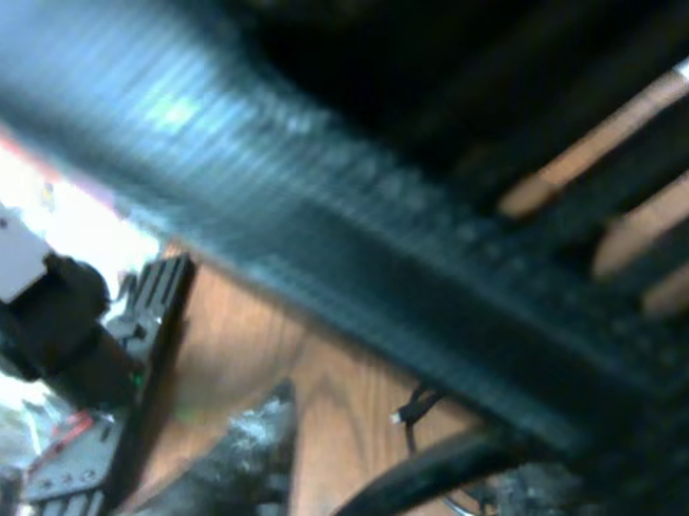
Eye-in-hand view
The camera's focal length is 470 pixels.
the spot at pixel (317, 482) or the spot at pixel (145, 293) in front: the spot at pixel (317, 482)
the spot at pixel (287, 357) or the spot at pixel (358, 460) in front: the spot at pixel (358, 460)
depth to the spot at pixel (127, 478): 40.0 cm
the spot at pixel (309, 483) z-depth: 35.1 cm
